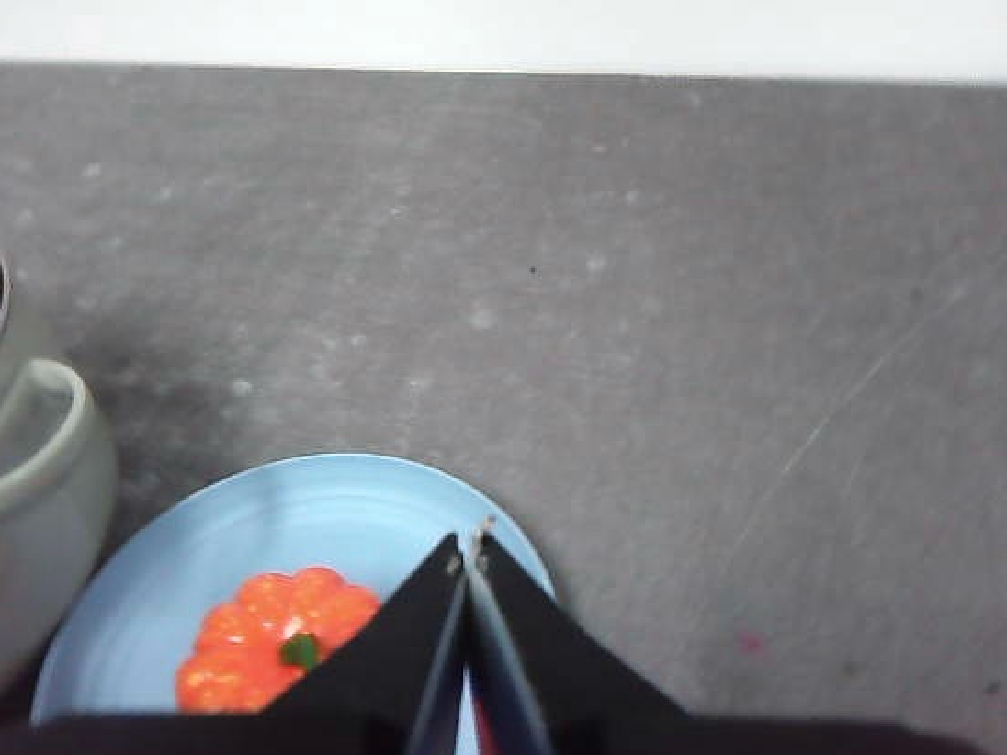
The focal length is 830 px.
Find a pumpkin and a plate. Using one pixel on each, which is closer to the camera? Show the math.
Pumpkin: pixel (274, 642), depth: about 28.7 cm
Plate: pixel (144, 627), depth: about 35.0 cm
Depths: 28.7 < 35.0
Closer to the camera: pumpkin
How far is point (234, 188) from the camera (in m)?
0.620
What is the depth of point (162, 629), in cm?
35.2
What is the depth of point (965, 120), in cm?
62.0
